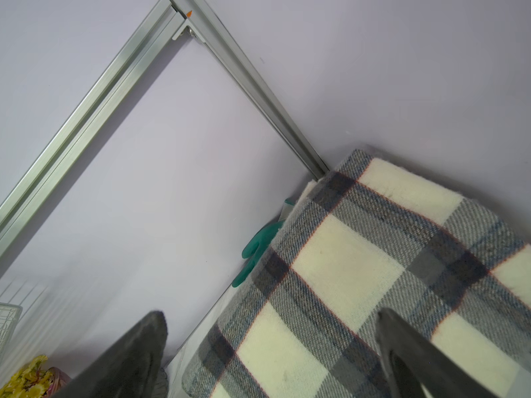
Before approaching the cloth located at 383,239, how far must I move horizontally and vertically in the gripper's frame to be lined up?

Right: 4.7 inches, down: 2.1 inches

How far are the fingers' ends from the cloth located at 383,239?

Approximately 7.2 inches

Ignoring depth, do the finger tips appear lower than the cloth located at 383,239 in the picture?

Yes

